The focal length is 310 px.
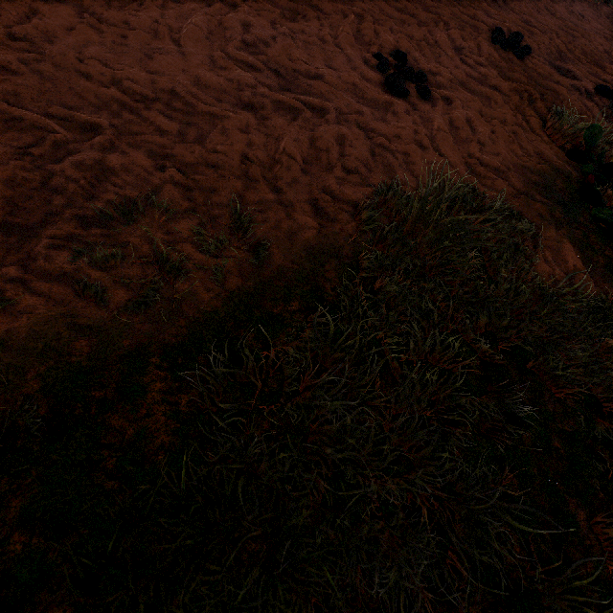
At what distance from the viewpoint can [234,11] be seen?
250cm

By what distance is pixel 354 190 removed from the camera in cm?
181

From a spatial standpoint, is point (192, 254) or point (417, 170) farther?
point (417, 170)

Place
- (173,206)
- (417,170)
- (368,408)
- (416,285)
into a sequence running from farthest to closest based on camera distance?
1. (417,170)
2. (416,285)
3. (173,206)
4. (368,408)

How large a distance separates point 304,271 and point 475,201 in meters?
1.42

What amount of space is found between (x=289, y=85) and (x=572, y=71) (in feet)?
14.7

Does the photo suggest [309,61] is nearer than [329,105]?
No

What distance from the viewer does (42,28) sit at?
176 centimetres

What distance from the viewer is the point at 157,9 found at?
2.20 meters

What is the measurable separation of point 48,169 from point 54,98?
1.79 ft

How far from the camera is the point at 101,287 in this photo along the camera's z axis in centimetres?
116

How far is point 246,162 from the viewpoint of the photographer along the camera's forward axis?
1.68 meters

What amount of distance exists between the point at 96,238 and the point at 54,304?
317 mm

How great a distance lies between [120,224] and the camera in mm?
1305

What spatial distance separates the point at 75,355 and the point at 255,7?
10.4 ft

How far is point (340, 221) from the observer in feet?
5.41

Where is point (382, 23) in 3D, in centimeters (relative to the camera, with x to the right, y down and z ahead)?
(80, -297, 321)

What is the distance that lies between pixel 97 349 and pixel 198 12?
2.67 meters

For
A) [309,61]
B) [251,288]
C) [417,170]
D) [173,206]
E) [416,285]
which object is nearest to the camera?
[251,288]

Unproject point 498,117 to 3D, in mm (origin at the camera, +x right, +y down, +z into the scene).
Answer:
(1766, -1739, 2818)

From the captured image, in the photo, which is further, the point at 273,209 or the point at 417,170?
the point at 417,170

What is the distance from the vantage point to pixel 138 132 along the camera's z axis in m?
1.59

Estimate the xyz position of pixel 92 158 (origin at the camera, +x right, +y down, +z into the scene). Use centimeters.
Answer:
(-98, -68, 140)
